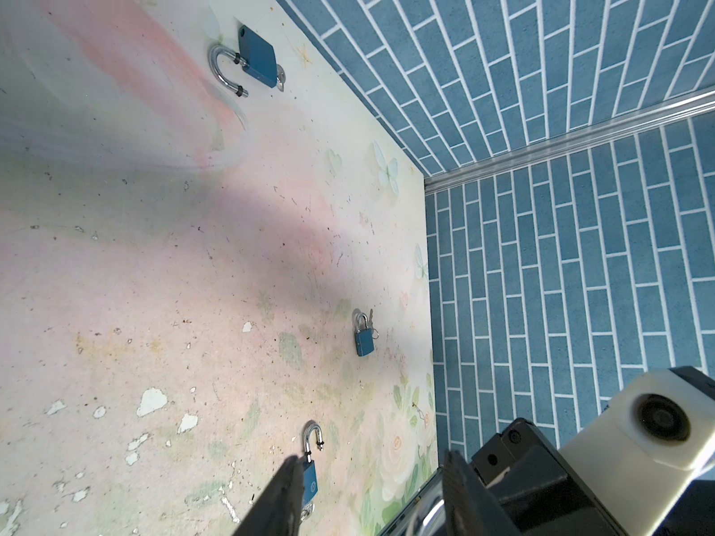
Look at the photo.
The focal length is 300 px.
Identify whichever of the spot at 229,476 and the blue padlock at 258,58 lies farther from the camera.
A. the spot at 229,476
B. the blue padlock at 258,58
B.
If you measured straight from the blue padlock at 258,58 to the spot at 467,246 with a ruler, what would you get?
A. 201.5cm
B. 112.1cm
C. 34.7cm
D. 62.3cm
D.
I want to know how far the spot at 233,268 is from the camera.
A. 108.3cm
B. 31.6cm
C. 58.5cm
B.
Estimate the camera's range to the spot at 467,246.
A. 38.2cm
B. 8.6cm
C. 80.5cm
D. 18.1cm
C.
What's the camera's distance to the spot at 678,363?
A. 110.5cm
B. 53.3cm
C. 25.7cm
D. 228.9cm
B.
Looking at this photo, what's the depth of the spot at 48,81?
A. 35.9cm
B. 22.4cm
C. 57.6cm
B.
